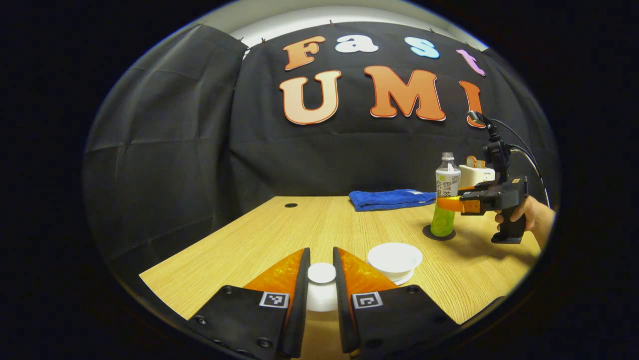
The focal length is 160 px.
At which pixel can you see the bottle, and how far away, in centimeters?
(446, 193), 27.9 centimeters

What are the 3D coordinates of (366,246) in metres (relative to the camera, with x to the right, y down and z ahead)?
(0.108, 0.170, 0.337)

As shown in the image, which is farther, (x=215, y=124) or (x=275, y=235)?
(x=215, y=124)

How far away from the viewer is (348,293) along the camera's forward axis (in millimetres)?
73

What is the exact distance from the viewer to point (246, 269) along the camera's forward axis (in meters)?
0.240

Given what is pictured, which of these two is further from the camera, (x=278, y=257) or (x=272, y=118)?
(x=272, y=118)

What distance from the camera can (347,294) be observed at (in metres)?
0.071

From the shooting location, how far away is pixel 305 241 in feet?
1.245

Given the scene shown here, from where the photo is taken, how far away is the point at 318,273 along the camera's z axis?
101 mm

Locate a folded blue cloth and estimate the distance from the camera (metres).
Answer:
[391, 198], 0.578 metres

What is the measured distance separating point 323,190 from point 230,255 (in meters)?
0.550

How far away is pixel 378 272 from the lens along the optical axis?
0.094 meters

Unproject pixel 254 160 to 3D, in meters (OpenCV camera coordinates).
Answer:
(-0.357, -0.136, 0.805)

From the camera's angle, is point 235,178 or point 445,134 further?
point 235,178

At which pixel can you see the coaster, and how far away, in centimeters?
(426,233), 34.0 centimeters

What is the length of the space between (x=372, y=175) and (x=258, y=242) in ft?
1.820

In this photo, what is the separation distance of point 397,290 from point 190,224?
0.697 m

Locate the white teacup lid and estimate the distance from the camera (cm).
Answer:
(322, 273), 10.0 cm

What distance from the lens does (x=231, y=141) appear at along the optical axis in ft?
2.614

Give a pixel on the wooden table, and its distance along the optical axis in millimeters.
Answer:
(349, 224), 470 millimeters

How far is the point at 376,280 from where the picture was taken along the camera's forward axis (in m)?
0.083

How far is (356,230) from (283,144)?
0.570 meters
